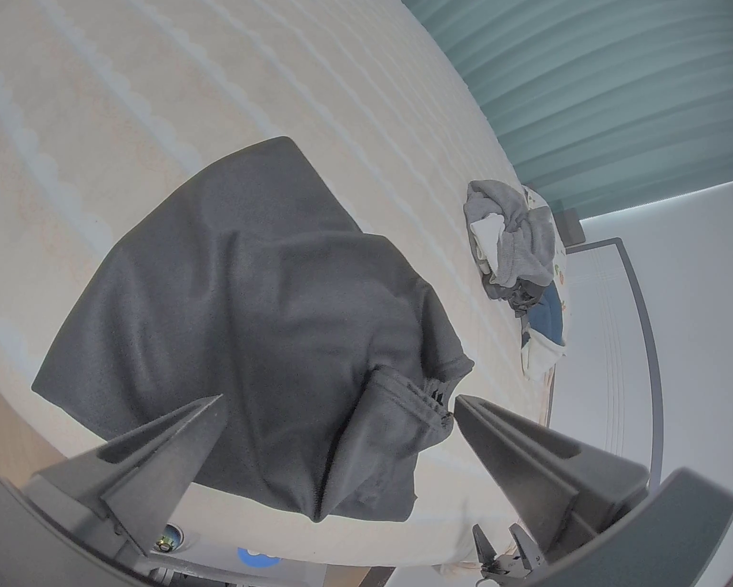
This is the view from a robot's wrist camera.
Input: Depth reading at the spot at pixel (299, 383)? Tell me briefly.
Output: The depth of the spot at pixel (299, 383) is 14.8 centimeters.
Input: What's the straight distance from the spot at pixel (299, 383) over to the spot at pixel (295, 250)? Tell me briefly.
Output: Going straight from the spot at pixel (299, 383) to the spot at pixel (295, 250) covers 8.3 centimeters.
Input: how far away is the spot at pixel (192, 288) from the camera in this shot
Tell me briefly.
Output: Looking through the camera, the spot at pixel (192, 288) is about 10.7 centimeters away.
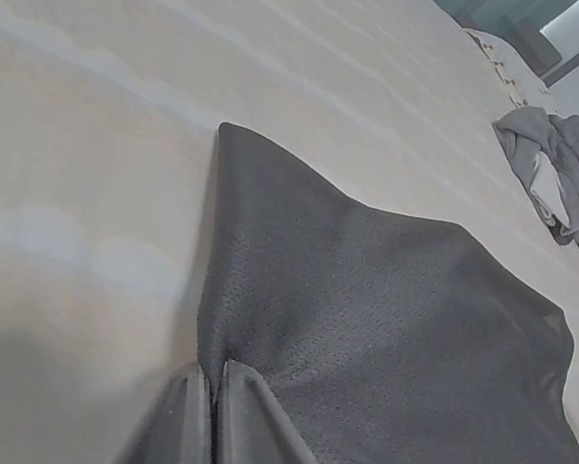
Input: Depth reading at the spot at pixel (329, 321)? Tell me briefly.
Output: The depth of the spot at pixel (329, 321) is 14.7 centimeters.
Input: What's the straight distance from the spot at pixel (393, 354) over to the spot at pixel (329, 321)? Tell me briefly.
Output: Going straight from the spot at pixel (393, 354) to the spot at pixel (329, 321) covers 3.9 centimeters.
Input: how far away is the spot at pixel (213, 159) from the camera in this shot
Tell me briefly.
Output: Looking through the camera, the spot at pixel (213, 159) is about 15.2 centimeters away.
